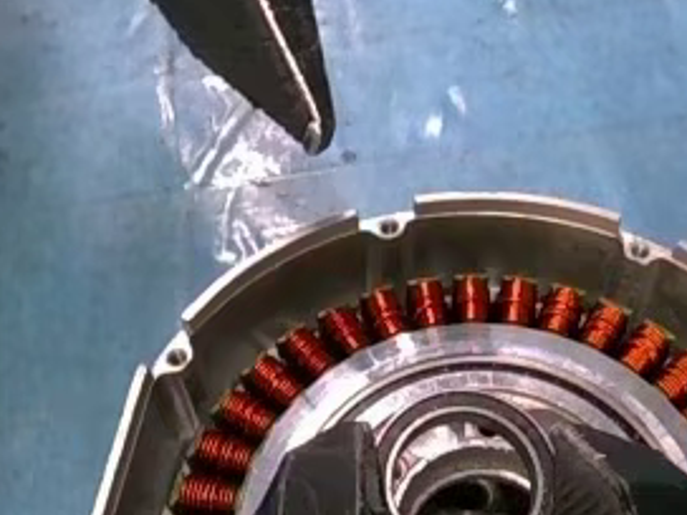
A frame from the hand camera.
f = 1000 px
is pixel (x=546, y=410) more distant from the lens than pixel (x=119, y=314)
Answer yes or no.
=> no
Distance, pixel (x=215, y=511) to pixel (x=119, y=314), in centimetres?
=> 6.7
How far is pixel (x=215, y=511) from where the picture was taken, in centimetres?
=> 11.3
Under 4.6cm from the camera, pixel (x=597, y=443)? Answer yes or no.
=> no
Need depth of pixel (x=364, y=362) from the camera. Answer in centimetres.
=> 12.0
